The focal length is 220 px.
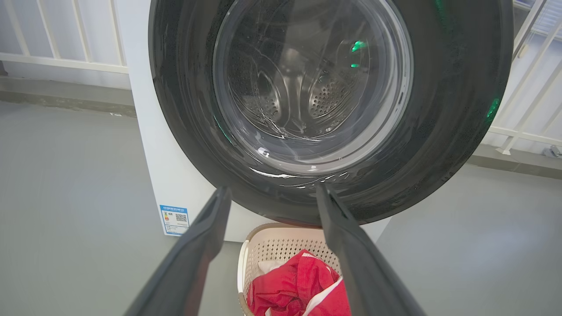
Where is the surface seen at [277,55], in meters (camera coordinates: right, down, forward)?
(-0.004, -0.162, 0.358)

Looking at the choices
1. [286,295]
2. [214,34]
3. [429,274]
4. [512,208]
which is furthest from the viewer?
[512,208]

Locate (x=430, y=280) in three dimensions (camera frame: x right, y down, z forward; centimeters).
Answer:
(40.3, 34.2, 55.7)

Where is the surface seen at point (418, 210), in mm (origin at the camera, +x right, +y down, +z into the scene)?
(523, 219, 802)

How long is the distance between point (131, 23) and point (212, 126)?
0.624 ft

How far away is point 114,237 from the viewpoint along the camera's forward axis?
21.79 inches

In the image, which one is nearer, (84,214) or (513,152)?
(84,214)

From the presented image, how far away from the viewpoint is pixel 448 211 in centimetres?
82.5

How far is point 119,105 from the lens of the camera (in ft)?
3.271

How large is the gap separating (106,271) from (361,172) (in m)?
0.602

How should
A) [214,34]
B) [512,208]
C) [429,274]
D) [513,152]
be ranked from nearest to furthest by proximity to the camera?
[214,34] → [429,274] → [512,208] → [513,152]

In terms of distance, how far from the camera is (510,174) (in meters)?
1.172

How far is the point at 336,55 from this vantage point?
1.154ft

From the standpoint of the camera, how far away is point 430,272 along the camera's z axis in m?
0.576

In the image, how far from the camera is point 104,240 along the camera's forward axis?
542 mm

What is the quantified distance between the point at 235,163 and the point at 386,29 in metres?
0.328

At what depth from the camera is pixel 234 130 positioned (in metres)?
0.401

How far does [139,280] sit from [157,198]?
188 millimetres

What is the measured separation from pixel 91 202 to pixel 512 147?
2.002 metres

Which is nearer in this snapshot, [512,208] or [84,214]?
[84,214]

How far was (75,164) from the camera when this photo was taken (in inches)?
28.96

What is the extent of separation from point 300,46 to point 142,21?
23.9 cm

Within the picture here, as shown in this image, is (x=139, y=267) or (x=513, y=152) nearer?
(x=139, y=267)
